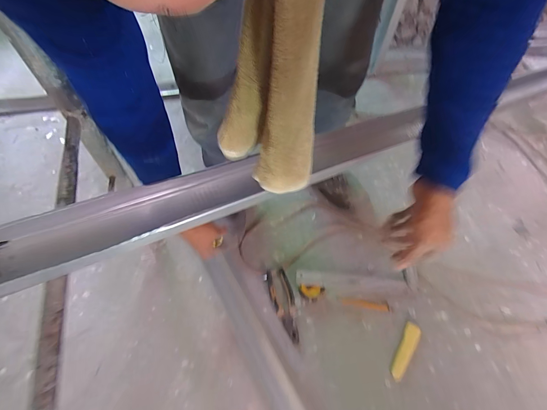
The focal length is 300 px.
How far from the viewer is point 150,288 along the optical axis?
0.823 meters

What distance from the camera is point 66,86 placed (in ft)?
1.599

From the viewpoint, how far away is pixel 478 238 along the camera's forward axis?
0.908 meters

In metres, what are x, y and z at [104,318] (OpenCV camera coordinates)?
(-0.443, 0.298, 0.790)

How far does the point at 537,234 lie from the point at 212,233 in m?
0.968

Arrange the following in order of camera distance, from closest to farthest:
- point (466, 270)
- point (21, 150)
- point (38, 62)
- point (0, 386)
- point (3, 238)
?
1. point (3, 238)
2. point (38, 62)
3. point (0, 386)
4. point (466, 270)
5. point (21, 150)

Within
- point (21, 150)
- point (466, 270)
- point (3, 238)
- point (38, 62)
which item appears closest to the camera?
point (3, 238)

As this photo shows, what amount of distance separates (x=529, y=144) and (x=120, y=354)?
1454 millimetres

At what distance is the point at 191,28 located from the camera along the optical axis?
0.492 m

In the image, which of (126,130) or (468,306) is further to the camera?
(468,306)

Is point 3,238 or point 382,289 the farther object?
point 382,289

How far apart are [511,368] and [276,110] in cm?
90.4

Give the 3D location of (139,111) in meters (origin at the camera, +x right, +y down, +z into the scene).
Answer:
(-0.200, -0.140, 0.449)

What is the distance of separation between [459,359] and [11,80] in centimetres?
216.5

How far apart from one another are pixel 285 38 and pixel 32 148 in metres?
1.321

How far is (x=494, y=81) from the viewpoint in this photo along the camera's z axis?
33.6cm

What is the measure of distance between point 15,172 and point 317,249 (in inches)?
42.62

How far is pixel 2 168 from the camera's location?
1.083 m

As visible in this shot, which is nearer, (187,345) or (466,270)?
(187,345)

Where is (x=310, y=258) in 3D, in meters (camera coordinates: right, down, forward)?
(0.111, 0.161, 0.904)

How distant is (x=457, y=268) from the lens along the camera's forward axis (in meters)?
0.870

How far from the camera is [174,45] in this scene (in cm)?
52.9

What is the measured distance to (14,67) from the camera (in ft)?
5.219
